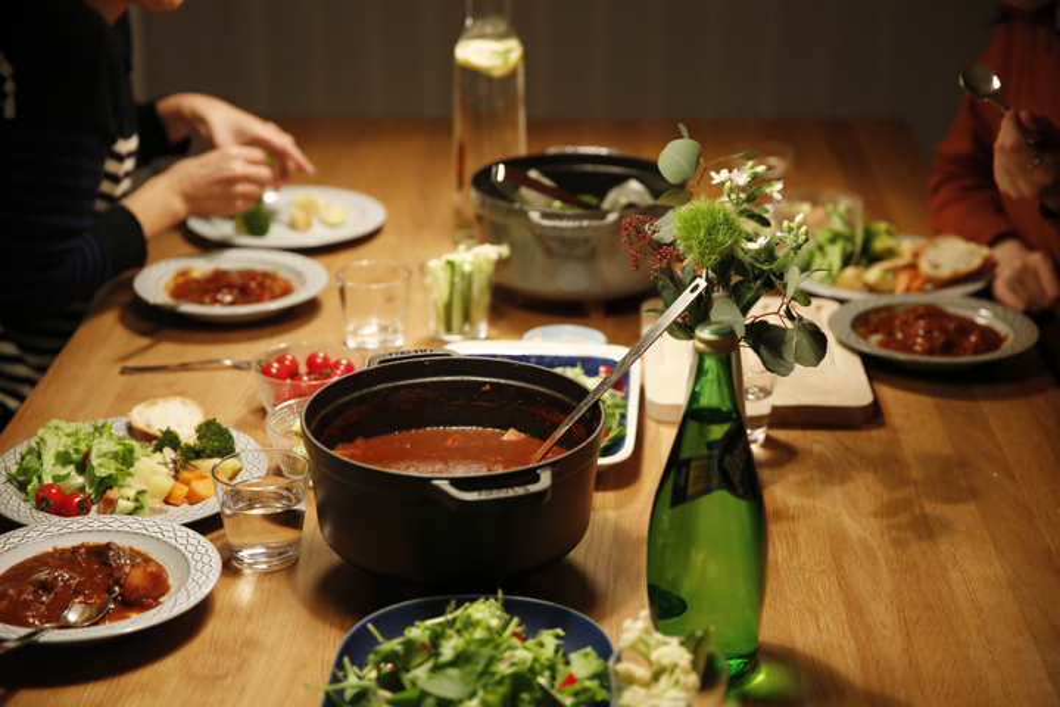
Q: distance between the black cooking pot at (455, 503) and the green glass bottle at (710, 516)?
0.20 metres
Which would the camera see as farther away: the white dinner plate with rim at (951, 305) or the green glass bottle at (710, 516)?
the white dinner plate with rim
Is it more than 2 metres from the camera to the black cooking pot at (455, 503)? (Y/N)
N
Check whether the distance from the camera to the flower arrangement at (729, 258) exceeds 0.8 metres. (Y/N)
Y
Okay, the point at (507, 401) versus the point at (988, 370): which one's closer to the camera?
the point at (507, 401)
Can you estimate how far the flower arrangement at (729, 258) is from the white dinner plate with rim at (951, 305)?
0.72 metres
